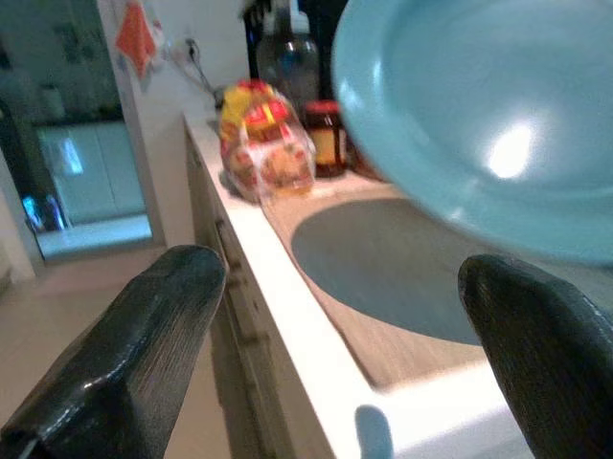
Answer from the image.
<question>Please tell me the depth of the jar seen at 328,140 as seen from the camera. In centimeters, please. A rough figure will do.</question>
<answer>54 centimeters.</answer>
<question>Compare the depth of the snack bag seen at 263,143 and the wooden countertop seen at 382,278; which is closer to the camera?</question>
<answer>The wooden countertop.</answer>
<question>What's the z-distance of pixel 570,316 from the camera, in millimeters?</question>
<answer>66 millimeters.</answer>
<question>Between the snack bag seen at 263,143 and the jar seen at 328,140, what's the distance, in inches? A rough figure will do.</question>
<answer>4 inches.</answer>
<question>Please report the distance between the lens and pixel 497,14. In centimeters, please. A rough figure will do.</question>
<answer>23 centimeters.</answer>
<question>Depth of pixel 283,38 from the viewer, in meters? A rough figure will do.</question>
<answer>0.55 meters.</answer>
